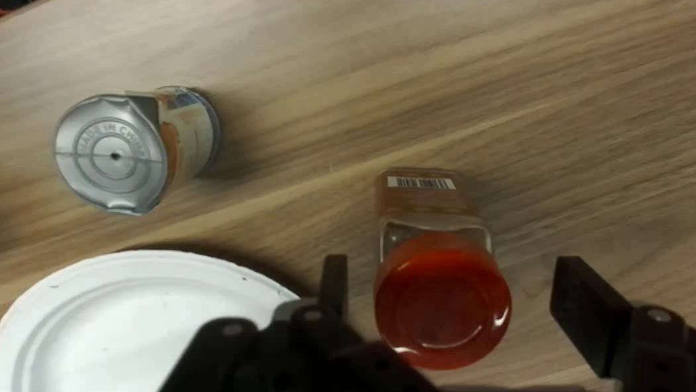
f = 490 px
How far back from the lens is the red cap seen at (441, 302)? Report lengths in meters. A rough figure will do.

0.15 meters

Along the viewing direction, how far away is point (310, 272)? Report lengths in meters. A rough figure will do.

0.27 meters

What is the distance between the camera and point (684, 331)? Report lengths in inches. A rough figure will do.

4 inches

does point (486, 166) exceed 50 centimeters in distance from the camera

no

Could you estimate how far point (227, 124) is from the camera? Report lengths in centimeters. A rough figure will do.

25 centimeters

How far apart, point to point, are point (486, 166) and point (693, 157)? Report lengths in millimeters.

102 millimeters

